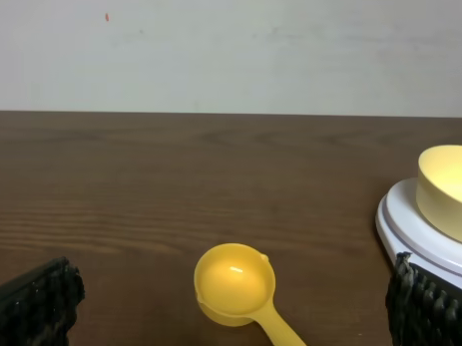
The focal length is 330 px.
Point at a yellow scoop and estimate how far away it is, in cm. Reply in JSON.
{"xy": [235, 281], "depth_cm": 27.9}
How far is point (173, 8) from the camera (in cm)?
51.6
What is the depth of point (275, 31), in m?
0.537
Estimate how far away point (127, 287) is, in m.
0.281
